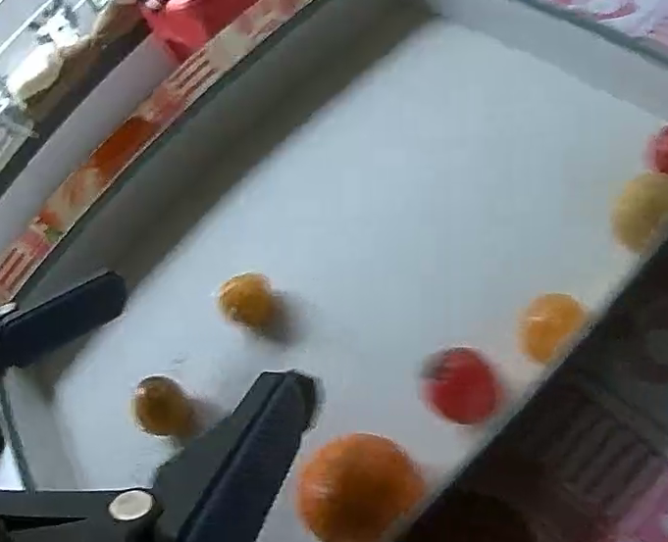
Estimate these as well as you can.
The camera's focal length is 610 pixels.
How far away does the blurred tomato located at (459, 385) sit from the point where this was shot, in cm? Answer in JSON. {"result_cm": 17.1}
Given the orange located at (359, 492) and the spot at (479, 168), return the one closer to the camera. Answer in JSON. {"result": "orange located at (359, 492)"}
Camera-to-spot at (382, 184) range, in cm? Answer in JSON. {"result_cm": 24.3}
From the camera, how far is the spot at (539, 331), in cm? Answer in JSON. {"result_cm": 16.9}
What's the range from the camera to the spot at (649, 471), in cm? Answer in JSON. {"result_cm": 15.1}
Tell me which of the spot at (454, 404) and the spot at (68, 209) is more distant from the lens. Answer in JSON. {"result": "spot at (68, 209)"}
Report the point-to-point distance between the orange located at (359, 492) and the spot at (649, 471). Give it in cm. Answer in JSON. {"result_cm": 8.3}
